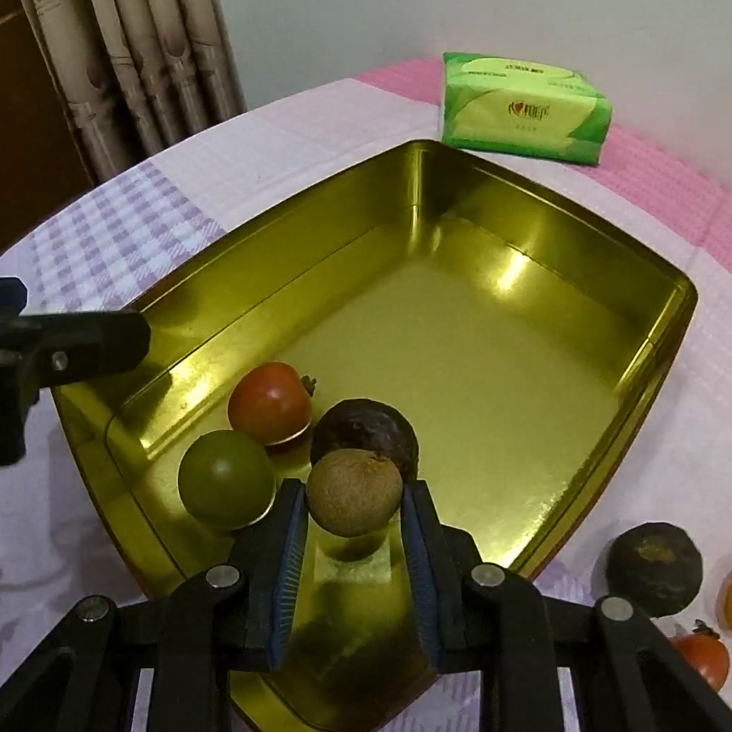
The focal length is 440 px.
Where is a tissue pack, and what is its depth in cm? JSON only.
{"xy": [526, 109], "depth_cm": 26.0}
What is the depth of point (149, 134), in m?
0.847
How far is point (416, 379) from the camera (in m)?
0.191
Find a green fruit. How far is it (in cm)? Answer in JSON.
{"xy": [226, 479], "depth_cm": 14.0}
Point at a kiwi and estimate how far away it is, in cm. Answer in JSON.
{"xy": [354, 492], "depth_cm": 11.0}
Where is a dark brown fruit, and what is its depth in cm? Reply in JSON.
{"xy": [377, 433], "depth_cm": 14.6}
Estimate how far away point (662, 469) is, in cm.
15.5
